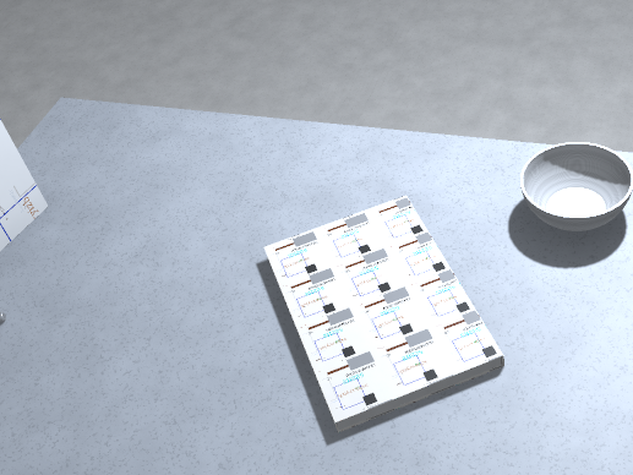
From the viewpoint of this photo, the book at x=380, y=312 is 873 mm away.
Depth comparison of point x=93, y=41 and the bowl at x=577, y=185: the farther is point x=93, y=41.
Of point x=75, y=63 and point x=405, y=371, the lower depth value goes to point x=405, y=371.
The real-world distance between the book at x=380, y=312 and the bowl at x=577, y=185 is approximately 262 mm.
